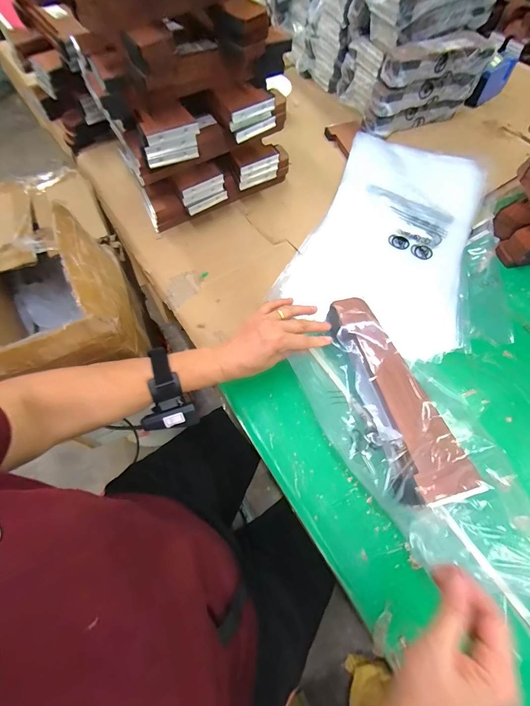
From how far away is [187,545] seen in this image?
336 mm

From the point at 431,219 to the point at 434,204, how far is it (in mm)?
42

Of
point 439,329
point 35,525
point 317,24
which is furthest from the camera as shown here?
point 317,24

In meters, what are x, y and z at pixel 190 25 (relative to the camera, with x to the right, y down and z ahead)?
(-0.105, -0.462, 0.452)

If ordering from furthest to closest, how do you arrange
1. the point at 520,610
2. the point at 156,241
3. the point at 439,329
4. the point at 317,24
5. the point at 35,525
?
the point at 317,24 → the point at 156,241 → the point at 439,329 → the point at 520,610 → the point at 35,525

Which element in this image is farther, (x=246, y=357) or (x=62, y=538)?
(x=246, y=357)

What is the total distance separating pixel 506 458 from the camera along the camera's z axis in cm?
43.5

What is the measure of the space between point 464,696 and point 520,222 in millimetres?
665

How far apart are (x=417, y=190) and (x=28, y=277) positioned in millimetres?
819

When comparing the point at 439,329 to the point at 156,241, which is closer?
the point at 439,329

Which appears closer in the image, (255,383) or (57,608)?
(57,608)

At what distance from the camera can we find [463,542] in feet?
1.27

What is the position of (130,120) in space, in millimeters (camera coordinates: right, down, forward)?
(-215, -371, 512)

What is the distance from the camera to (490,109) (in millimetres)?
772

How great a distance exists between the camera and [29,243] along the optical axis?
558mm

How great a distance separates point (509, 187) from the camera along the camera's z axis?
0.66m

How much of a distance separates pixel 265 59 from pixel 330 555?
700 mm

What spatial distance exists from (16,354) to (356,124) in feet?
2.67

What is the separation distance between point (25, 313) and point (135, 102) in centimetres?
45.1

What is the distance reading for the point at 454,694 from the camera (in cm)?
24.3

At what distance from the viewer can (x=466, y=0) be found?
2.011 ft

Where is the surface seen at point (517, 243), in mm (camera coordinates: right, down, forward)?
(447, -194, 567)

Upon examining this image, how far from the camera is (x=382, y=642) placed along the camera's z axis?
35.0cm
